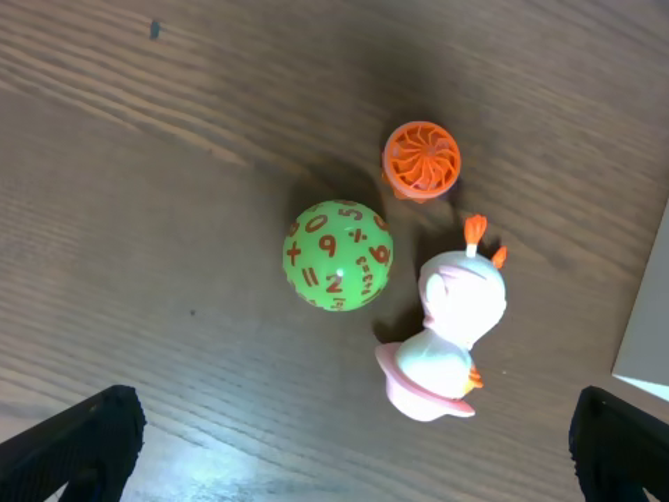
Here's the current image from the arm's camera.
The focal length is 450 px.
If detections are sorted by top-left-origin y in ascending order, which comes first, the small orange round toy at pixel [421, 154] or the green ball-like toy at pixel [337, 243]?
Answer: the small orange round toy
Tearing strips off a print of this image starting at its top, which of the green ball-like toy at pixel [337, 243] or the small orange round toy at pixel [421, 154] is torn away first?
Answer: the small orange round toy
